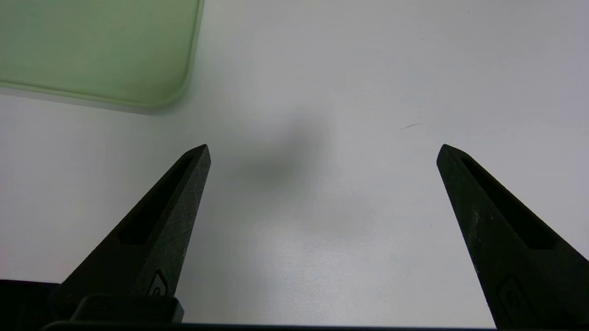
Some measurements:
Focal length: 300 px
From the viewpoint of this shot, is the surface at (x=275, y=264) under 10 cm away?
No
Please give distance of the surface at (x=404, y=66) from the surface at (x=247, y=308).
About 25.0 cm.
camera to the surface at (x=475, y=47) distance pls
I'd estimate 28.4 cm.
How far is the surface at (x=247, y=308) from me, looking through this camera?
Roughly 23.7 cm.
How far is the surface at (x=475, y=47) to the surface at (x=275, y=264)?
About 27.5 cm, straight-line.
